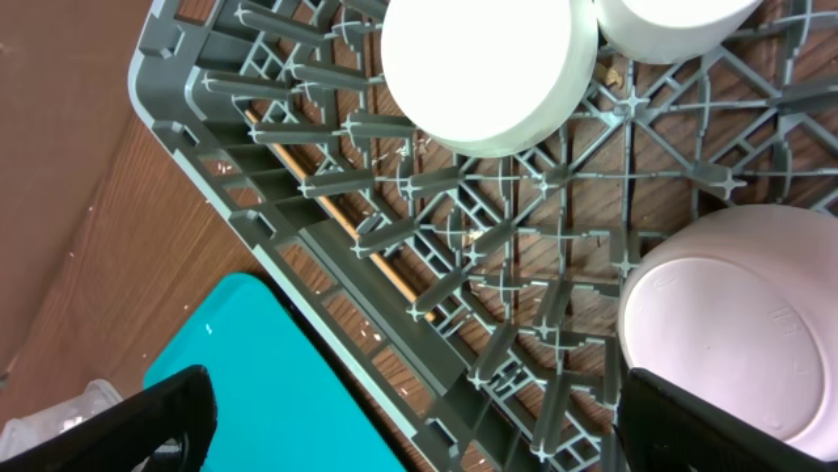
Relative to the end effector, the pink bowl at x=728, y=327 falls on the right.
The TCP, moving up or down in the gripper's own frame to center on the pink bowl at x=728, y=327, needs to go 0.038 m down.
